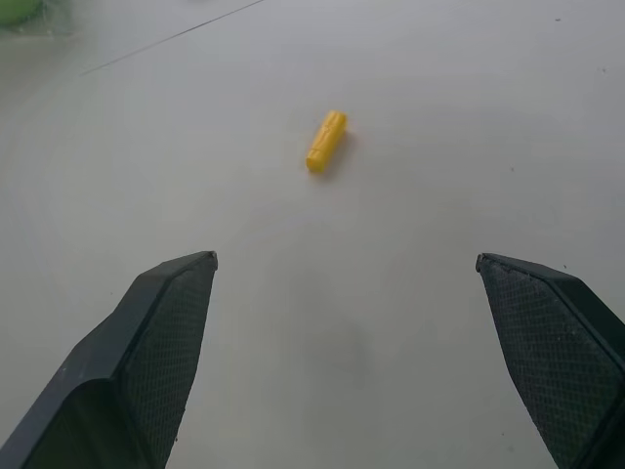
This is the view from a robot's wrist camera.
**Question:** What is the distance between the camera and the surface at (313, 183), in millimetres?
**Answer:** 192 mm

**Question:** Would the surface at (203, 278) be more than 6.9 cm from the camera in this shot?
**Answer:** Yes

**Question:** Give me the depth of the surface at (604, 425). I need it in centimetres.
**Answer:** 6.1 cm

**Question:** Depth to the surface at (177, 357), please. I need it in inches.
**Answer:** 2.9 in

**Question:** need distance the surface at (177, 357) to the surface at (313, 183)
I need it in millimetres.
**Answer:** 131 mm

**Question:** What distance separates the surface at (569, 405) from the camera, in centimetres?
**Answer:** 6.6 cm

